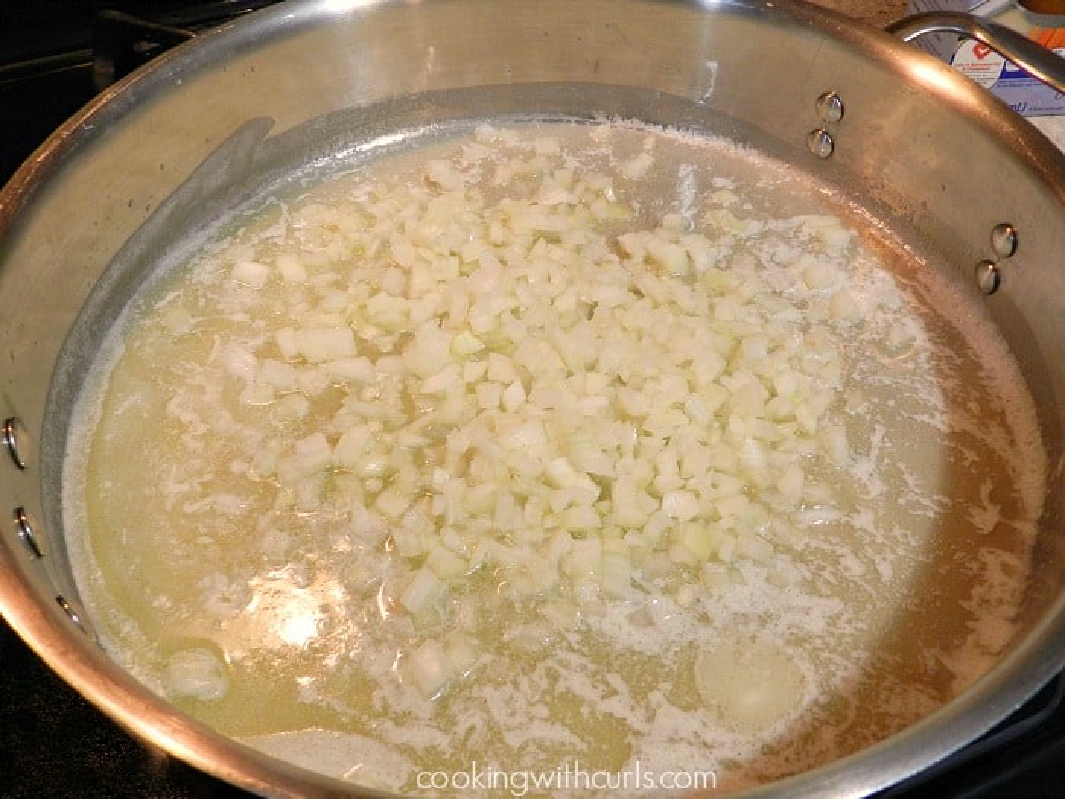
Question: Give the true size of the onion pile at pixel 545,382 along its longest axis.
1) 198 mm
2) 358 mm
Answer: 1

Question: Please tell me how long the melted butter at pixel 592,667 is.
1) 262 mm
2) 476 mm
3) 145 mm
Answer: 1

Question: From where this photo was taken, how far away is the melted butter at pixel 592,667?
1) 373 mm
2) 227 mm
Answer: 1

